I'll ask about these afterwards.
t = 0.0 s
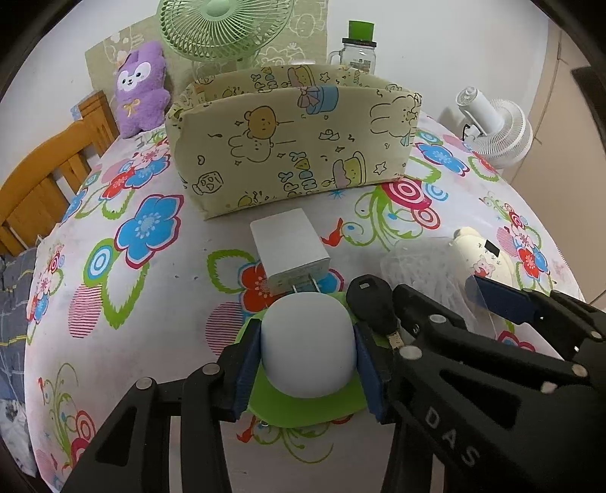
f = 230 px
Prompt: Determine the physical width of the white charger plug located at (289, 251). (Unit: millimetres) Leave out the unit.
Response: 39

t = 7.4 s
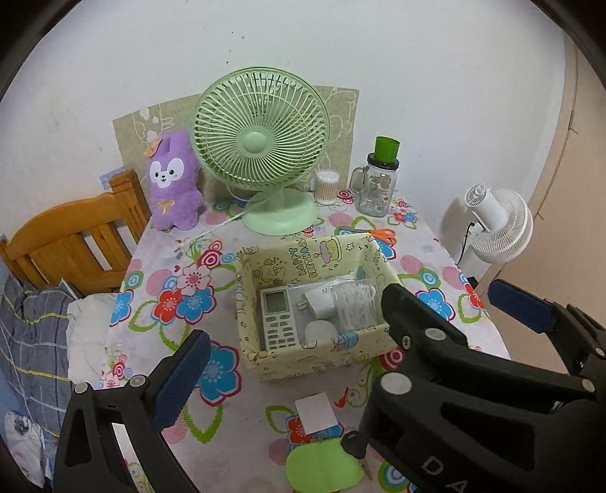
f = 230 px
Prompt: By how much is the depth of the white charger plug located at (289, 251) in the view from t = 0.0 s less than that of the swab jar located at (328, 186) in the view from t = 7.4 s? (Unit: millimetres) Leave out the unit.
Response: 386

